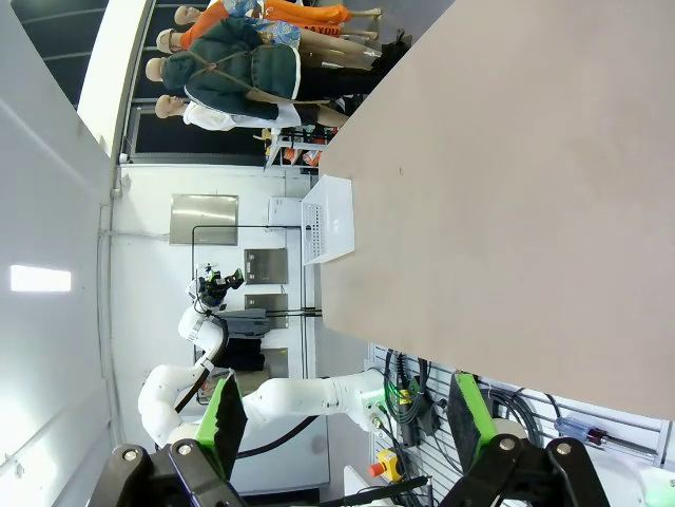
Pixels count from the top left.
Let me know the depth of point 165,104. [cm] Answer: 219.9
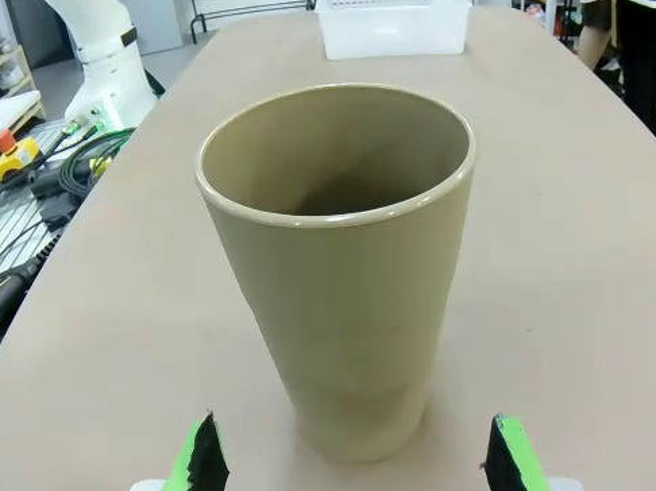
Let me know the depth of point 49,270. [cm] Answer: 36.8
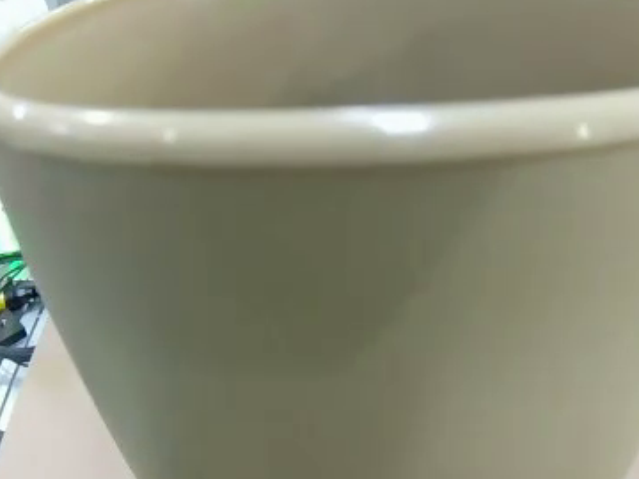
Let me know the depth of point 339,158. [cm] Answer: 4.0
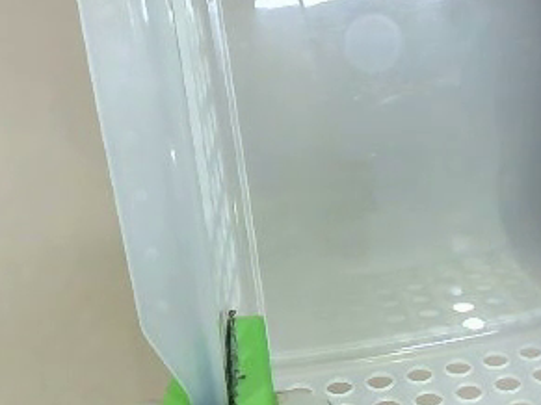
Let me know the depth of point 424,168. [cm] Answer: 21.5
